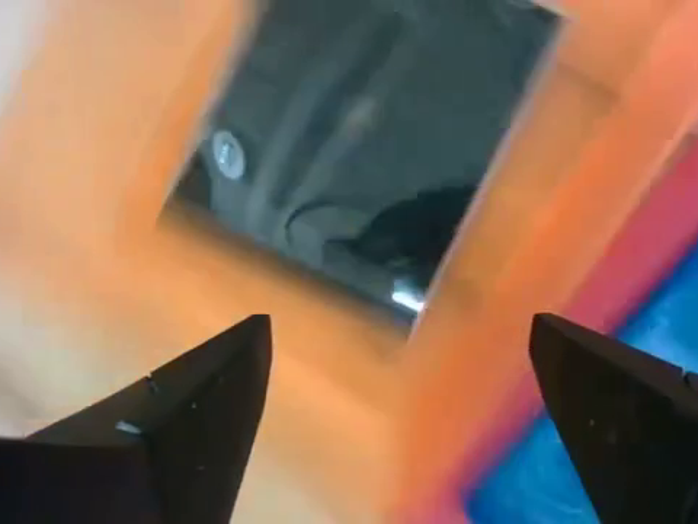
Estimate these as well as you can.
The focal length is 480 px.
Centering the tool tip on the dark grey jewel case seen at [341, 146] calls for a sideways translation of 2.3 cm left.
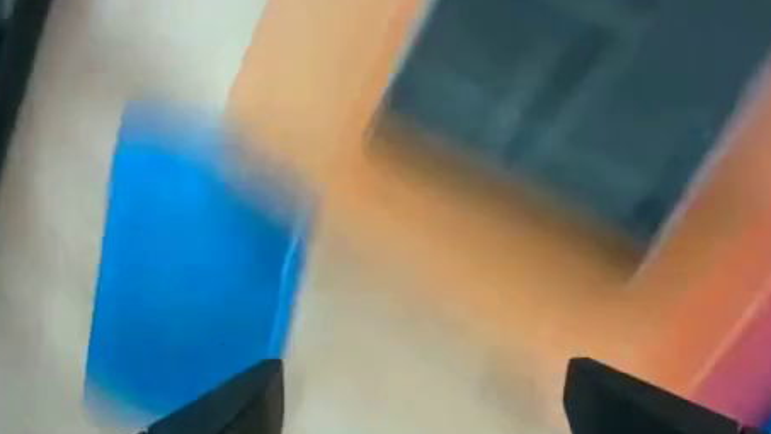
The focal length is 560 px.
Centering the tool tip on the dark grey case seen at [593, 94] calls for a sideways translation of 6.7 cm right.
